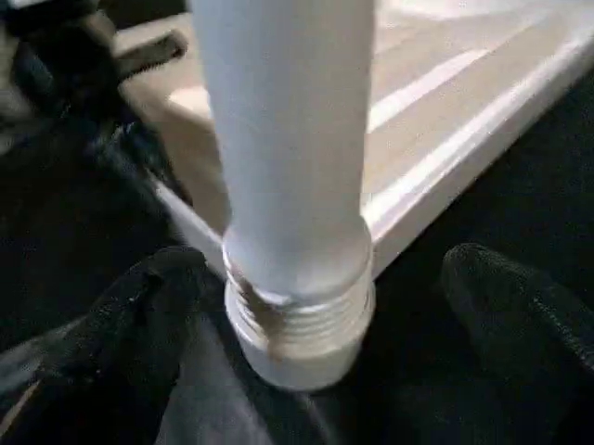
[request] i need the depth for pixel (316, 400)
[reply] approx. 13.9 centimeters
[request] From this vantage point, how far off is pixel (34, 54)?
[reply] approx. 18.1 centimeters
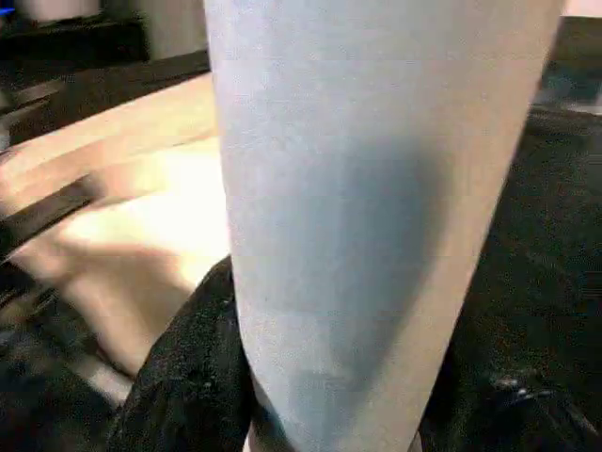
[request] i need the depth for pixel (143, 434)
[reply] approx. 5.3 centimeters
[request] From this vantage point, how far off is pixel (495, 405)?
[reply] approx. 6.2 centimeters
